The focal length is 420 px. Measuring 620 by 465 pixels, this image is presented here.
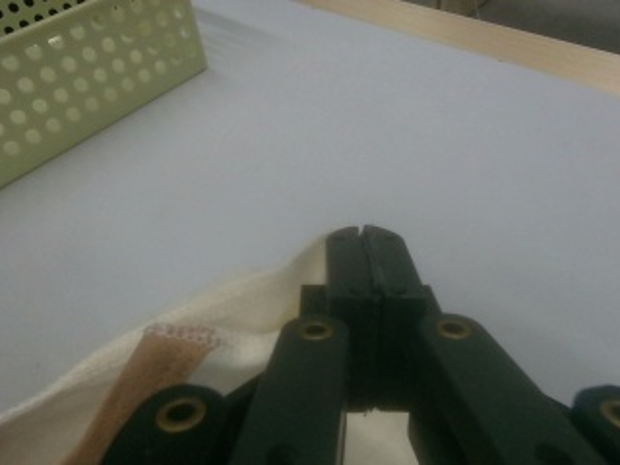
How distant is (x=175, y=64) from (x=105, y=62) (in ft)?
0.184

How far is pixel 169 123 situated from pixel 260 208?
0.123 meters

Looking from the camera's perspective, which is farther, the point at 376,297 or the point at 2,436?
the point at 2,436

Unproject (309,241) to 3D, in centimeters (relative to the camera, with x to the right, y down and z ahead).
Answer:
(0.0, 0.5, 23.3)

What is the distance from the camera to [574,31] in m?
1.651

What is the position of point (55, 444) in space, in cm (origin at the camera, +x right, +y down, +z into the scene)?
(-10.5, 8.8, 17.6)

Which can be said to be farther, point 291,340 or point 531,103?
point 531,103

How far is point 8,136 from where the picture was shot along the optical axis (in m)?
0.280

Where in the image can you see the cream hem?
[233,301]

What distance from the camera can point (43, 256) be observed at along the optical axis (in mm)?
249

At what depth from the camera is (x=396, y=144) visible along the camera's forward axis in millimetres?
276

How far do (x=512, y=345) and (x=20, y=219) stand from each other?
29.3 cm

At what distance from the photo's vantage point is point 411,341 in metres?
0.075

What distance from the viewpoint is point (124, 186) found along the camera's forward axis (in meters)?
0.280

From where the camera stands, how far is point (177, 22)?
0.324 meters

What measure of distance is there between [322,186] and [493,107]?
0.453ft

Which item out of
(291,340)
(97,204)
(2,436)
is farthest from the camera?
(97,204)

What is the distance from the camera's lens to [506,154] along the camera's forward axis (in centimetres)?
25.8
